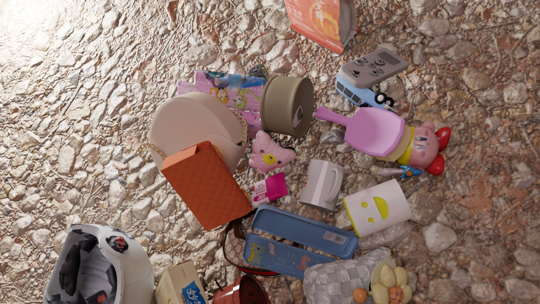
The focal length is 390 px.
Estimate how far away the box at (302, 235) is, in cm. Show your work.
Edges: (251, 224), (352, 257)
Actual span ≈ 20.0 cm
Span in pixels = √((352 − 251)² + (257 − 224)²) = 106 px
Depth = focal length × actual span ÷ span in pixels = 390 × 20.0 ÷ 106 = 73.6 cm
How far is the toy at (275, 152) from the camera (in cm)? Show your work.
Edges: (256, 134), (295, 158)
Actual span ≈ 10.0 cm
Span in pixels = √((295 − 256)² + (158 − 134)²) = 46 px
Depth = focal length × actual span ÷ span in pixels = 390 × 10.0 ÷ 46 = 84.8 cm
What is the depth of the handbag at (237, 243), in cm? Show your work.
Edges: (249, 212), (275, 277)
Actual span ≈ 14.5 cm
Span in pixels = √((275 − 249)² + (277 − 212)²) = 70 px
Depth = focal length × actual span ÷ span in pixels = 390 × 14.5 ÷ 70 = 80.8 cm
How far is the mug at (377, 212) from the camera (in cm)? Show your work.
Edges: (349, 218), (405, 197)
Actual span ≈ 11.3 cm
Span in pixels = √((405 − 349)² + (218 − 197)²) = 60 px
Depth = focal length × actual span ÷ span in pixels = 390 × 11.3 ÷ 60 = 73.5 cm
